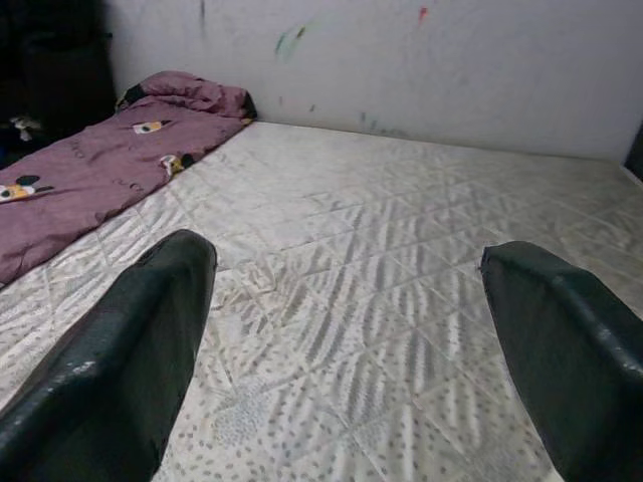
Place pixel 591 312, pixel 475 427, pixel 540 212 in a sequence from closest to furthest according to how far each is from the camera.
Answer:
pixel 591 312
pixel 475 427
pixel 540 212

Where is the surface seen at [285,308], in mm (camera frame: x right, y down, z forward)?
(-57, 114, 657)

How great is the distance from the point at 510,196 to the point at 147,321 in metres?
1.101

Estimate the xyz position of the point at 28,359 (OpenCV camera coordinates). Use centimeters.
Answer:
(-39.9, 16.7, 55.8)

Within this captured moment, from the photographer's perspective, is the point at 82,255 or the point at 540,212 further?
the point at 540,212

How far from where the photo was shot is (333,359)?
574 millimetres

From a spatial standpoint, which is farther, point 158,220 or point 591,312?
point 158,220

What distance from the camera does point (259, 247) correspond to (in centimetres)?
80.0

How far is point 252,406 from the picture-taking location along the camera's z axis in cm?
50.7

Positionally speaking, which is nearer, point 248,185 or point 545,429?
point 545,429

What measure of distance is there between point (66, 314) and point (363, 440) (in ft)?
1.589

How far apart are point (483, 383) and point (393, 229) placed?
39.1 centimetres

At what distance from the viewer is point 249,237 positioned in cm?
82.7

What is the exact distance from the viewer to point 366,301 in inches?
26.70

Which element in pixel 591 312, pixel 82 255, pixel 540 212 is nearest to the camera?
pixel 591 312

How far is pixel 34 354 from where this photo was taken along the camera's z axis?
1.856 ft

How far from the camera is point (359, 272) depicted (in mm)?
743

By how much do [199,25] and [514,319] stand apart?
1.536 meters

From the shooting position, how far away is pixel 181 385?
0.265 feet

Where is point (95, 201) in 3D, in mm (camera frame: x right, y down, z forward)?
(-493, -79, 894)

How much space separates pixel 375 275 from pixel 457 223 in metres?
0.288

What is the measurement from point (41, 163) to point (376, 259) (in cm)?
89.1

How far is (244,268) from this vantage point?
743 millimetres
